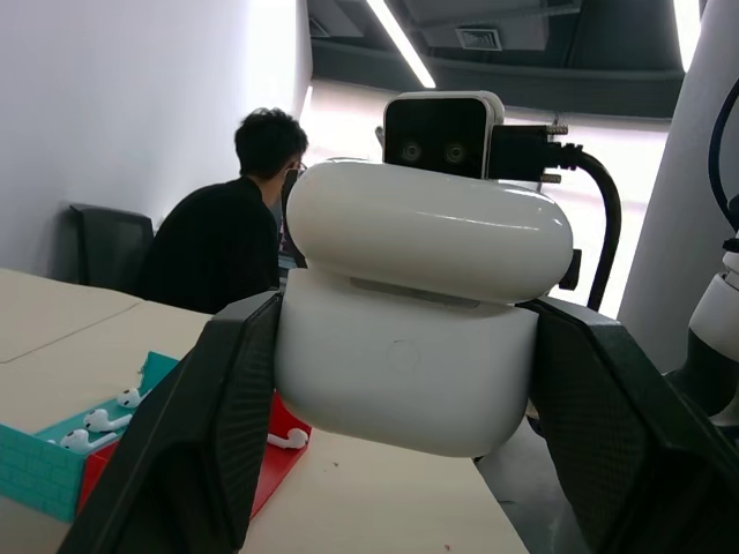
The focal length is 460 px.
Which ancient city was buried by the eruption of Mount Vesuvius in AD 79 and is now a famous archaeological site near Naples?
The city was Pompeii.

Give the depth of the point at <412, 186> relative to the camera.
Estimated at 8.1 centimetres.

What's the camera's distance to the point at <337, 463>?
It's roughly 36.2 centimetres from the lens.

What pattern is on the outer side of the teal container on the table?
A brick-like pattern

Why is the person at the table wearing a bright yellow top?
The person's top is actually black, not bright yellow.

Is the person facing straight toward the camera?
No, the person is turned away from the camera.

Camera distance of the white case @ <422, 305>?
Looks like 8.6 centimetres.

Can you tell how far the point at <392, 109> is from the camera?
Estimated at 17.8 centimetres.

